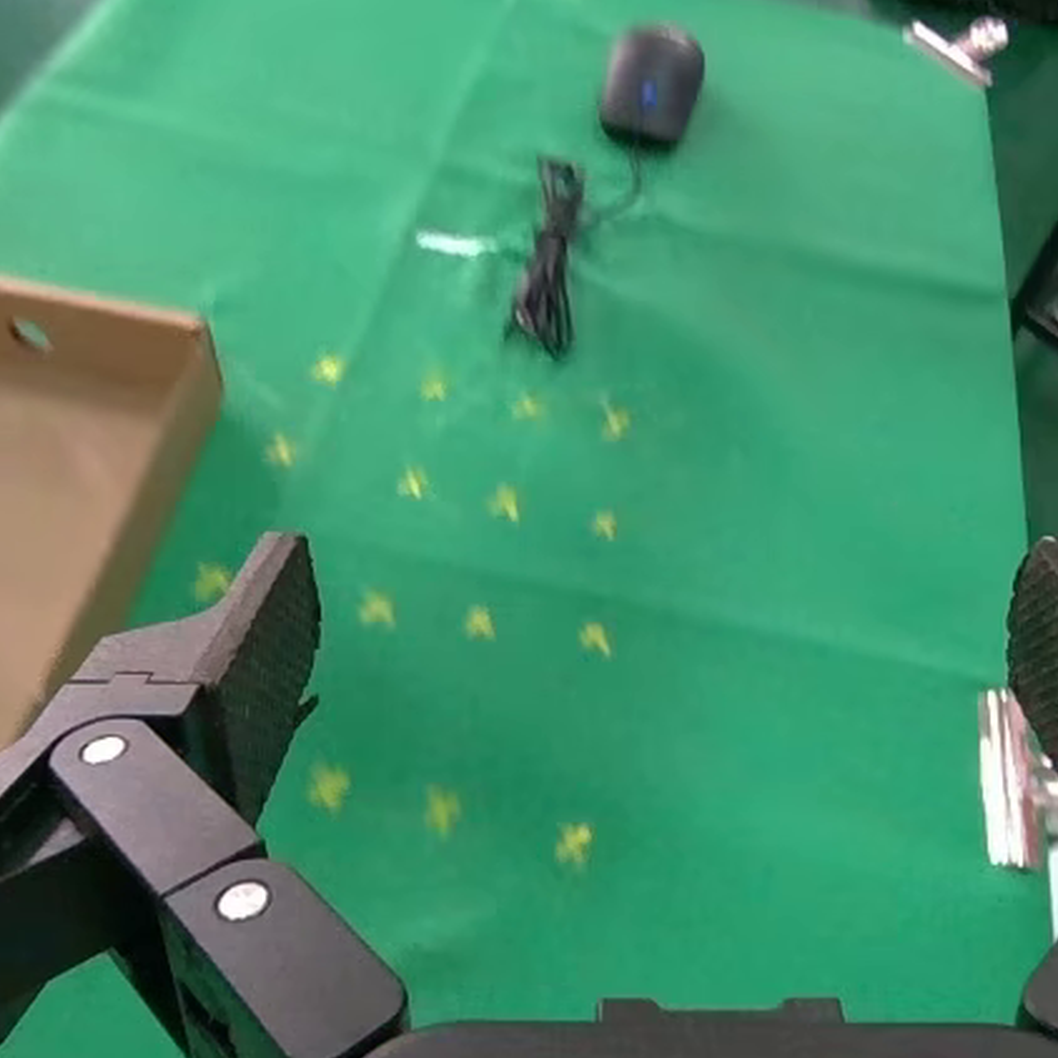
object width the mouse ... 2.2 in
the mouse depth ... 25.8 in
